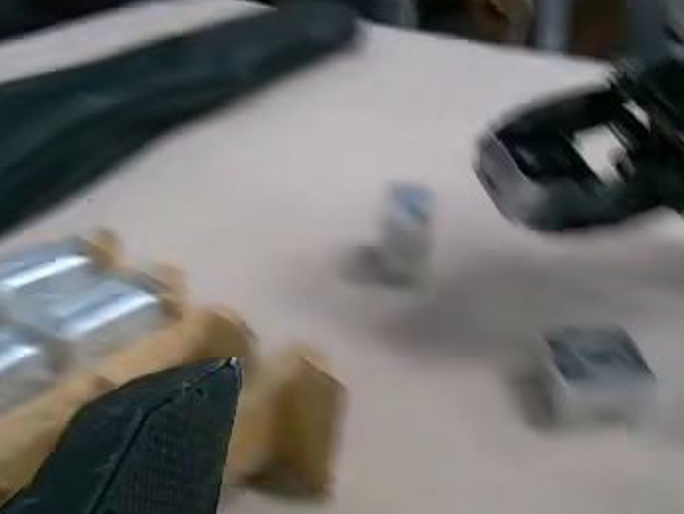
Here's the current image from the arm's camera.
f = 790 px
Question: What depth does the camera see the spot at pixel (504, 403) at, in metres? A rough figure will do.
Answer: approximately 0.32 m

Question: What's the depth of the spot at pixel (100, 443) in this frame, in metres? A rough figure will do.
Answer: approximately 0.07 m

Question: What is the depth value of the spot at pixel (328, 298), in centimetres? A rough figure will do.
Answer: approximately 39 cm

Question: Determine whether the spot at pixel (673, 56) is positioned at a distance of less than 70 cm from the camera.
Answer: yes

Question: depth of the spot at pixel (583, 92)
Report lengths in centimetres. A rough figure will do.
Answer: approximately 33 cm

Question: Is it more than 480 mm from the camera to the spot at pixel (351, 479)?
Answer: no

